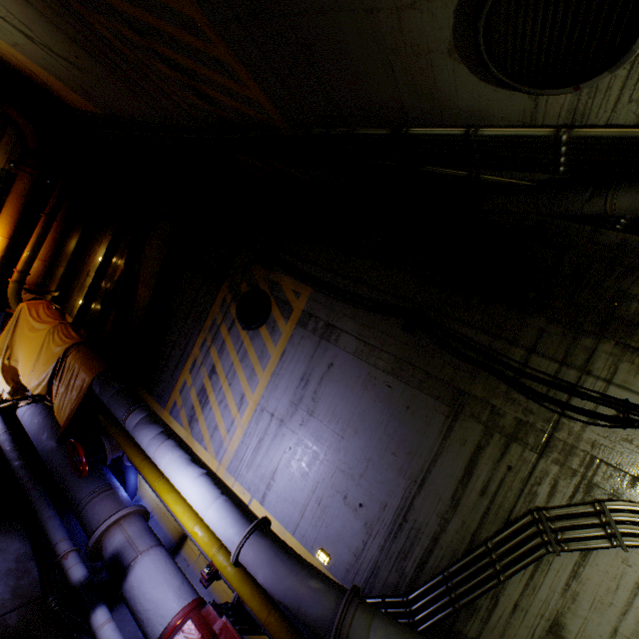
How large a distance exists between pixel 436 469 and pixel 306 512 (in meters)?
2.15

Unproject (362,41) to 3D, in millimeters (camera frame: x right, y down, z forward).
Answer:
(307, -1968, 2262)

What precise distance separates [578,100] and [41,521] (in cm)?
836

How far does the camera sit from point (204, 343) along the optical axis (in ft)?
21.9

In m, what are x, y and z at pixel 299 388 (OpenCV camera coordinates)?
(-0.35, 1.18, 5.44)

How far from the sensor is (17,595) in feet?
14.3

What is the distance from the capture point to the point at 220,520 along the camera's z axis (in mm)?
4215

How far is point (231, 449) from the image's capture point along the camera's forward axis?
5.84m

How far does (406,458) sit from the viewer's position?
4449 mm

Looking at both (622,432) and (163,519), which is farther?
(163,519)

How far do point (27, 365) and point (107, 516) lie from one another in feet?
13.8

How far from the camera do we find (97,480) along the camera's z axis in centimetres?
580

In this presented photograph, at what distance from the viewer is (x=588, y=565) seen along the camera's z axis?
342 cm

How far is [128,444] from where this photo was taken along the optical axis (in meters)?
5.55

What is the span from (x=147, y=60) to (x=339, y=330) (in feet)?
14.4

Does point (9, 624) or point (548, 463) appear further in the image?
point (9, 624)

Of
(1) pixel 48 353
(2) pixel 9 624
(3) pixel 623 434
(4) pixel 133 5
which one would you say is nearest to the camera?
(4) pixel 133 5

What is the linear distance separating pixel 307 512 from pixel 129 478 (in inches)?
161

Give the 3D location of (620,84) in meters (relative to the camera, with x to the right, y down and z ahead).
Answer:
(1.66, -1.30, 1.77)

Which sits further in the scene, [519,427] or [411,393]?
[411,393]

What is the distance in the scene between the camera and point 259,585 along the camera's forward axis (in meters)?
4.07

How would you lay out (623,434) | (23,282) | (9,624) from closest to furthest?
(623,434)
(9,624)
(23,282)

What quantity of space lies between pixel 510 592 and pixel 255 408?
13.9ft
